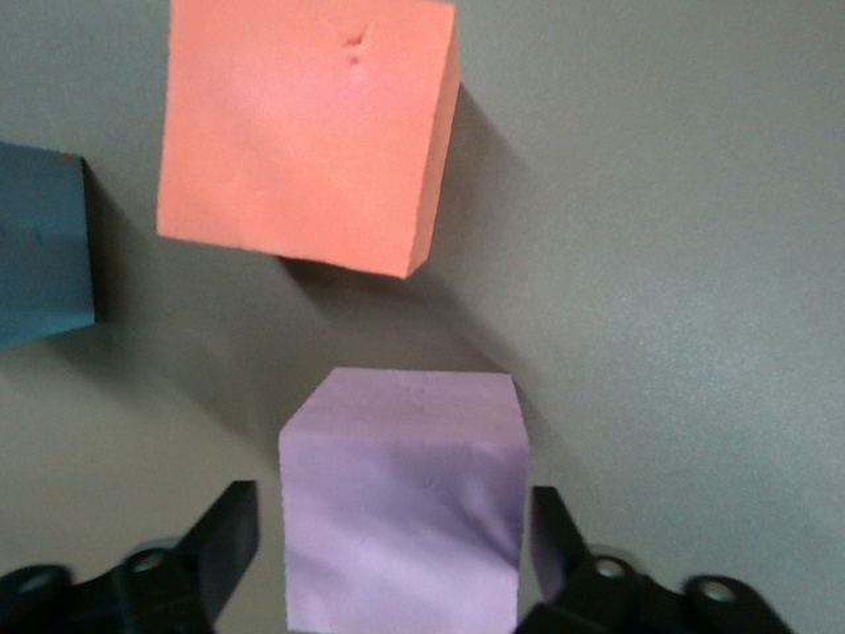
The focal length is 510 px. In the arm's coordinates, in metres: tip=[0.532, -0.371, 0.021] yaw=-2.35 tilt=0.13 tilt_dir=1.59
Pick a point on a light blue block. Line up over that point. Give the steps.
Light blue block: at (45, 264)
Going straight down, the gripper lands at: (394, 516)
Offset right in the image ≈ -0.116 m
Offset up in the image ≈ 0.081 m
Image right, in the arm's axes = (cos(yaw), sin(yaw)) = (cos(-2.35), sin(-2.35)) = (-0.703, -0.711)
Image up, in the arm's axes = (-sin(yaw), cos(yaw)) = (0.711, -0.703)
Move = offset right * image right + offset up * image up = -0.116 * (-0.703, -0.711) + 0.081 * (0.711, -0.703) = (0.139, 0.026) m
Goal = tip + move = (0.532, -0.371) + (0.139, 0.026) = (0.671, -0.345) m
Length of the move = sqrt(0.139^2 + 0.026^2) = 0.141 m
Lined up already (within 0.02 m)? 0.141 >= 0.02, so no
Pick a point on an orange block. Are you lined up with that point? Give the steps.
Orange block: at (312, 106)
Going straight down, the gripper lands at: (394, 516)
Offset right in the image ≈ -0.010 m
Offset up in the image ≈ 0.117 m
Image right, in the arm's axes = (cos(yaw), sin(yaw)) = (cos(-2.35), sin(-2.35)) = (-0.703, -0.711)
Image up, in the arm's axes = (-sin(yaw), cos(yaw)) = (0.711, -0.703)
Move = offset right * image right + offset up * image up = -0.010 * (-0.703, -0.711) + 0.117 * (0.711, -0.703) = (0.090, -0.075) m
Goal = tip + move = (0.532, -0.371) + (0.090, -0.075) = (0.622, -0.446) m
Length of the move = sqrt(0.090^2 + (-0.075)^2) = 0.117 m
Lined up (within 0.02 m)? 0.117 >= 0.02, so no
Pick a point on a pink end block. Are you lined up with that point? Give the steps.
Pink end block: at (405, 462)
Going straight down, the gripper lands at: (394, 516)
Offset right in the image ≈ 0.008 m
Offset up in the image ≈ 0.033 m
Image right, in the arm's axes = (cos(yaw), sin(yaw)) = (cos(-2.35), sin(-2.35)) = (-0.703, -0.711)
Image up, in the arm's axes = (-sin(yaw), cos(yaw)) = (0.711, -0.703)
Move = offset right * image right + offset up * image up = 0.008 * (-0.703, -0.711) + 0.033 * (0.711, -0.703) = (0.018, -0.029) m
Goal = tip + move = (0.532, -0.371) + (0.018, -0.029) = (0.550, -0.400) m
Length of the move = sqrt(0.018^2 + (-0.029)^2) = 0.034 m
Lined up (within 0.02 m)? 0.034 >= 0.02, so no
